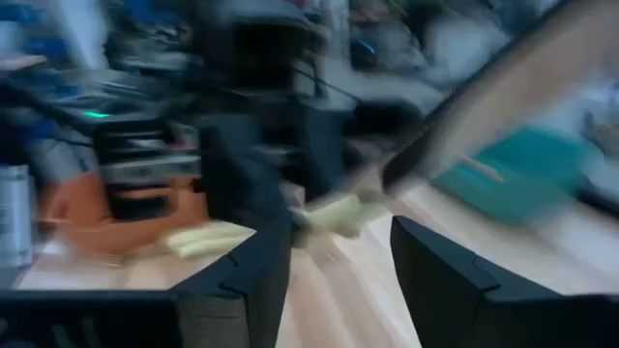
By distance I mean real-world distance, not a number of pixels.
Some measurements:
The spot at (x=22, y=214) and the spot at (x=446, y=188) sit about 25 inches from each other.
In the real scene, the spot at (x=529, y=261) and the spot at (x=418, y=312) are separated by 13 inches, point to point.
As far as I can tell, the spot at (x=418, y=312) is 3 inches from the camera.
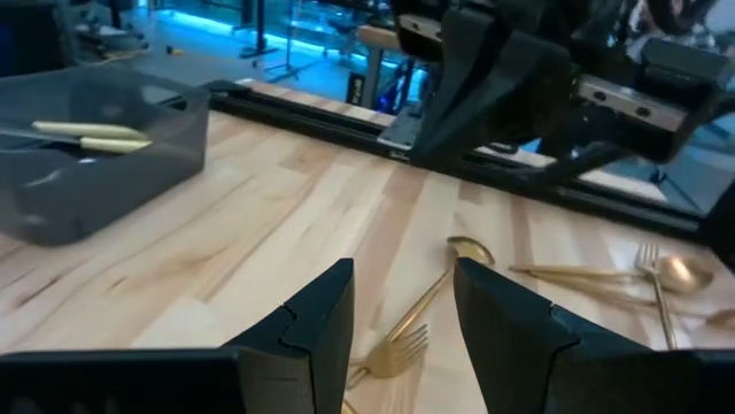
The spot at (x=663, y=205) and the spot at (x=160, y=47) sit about 172 inches from each other.
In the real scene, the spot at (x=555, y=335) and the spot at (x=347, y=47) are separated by 179 inches, point to point.
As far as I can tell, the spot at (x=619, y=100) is 7 inches from the camera.
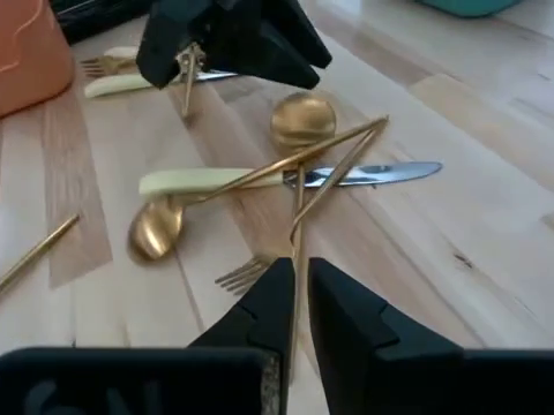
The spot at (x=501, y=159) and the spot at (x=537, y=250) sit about 3 inches from each other.
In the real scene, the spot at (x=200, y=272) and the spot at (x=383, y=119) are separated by 7 inches, point to point.
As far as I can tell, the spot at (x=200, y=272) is 9 inches from the camera.
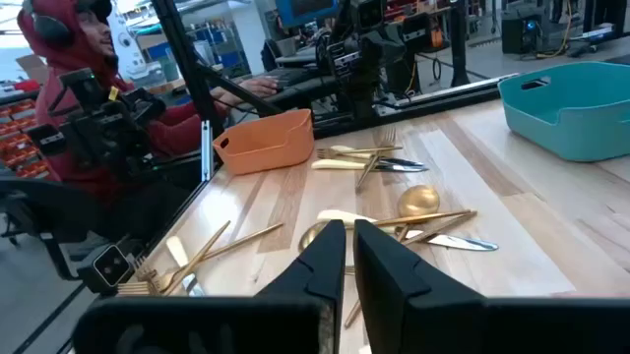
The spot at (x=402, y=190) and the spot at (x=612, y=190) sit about 9 inches from each other.
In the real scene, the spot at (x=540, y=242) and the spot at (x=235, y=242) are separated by 14 inches, point to point.
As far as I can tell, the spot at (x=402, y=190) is 18 inches from the camera.
